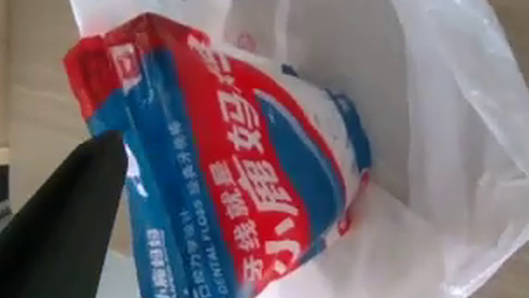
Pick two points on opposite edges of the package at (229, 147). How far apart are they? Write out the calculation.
Actual size ~ 13.5 cm
Opposite edges: (192, 27), (272, 281)
Size in pixels = sqrt((272 - 192)**2 + (281 - 27)**2) = 266 px
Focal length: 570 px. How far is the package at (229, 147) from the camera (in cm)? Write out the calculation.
Distance = focal length * actual size / size in pixels = 570 * 13.5 / 266 = 28.9 cm
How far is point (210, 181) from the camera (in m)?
0.264
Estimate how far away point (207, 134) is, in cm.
27.0
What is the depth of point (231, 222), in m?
0.265
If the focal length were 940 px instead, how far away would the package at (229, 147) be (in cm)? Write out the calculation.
Distance = focal length * actual size / size in pixels = 940 * 13.5 / 266 = 47.7 cm
